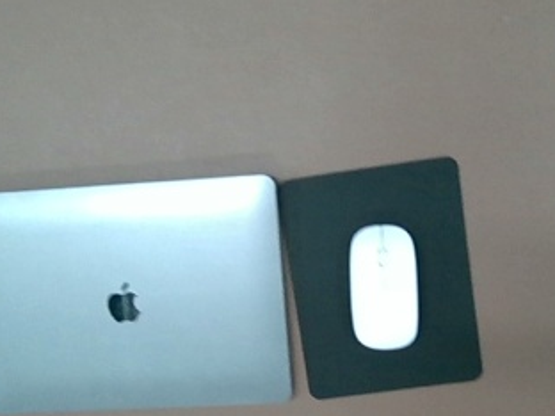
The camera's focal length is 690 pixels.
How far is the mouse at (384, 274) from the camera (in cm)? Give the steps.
Actual span ≈ 11.3 cm
Opposite edges: (384, 224), (384, 349)
Apparent span = 349 - 224 = 125 px
Depth = focal length × actual span / apparent span = 690 × 11.3 / 125 = 62.4 cm
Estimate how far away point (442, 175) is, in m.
0.619
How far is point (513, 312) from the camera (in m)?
0.636
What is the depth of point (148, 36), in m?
0.611
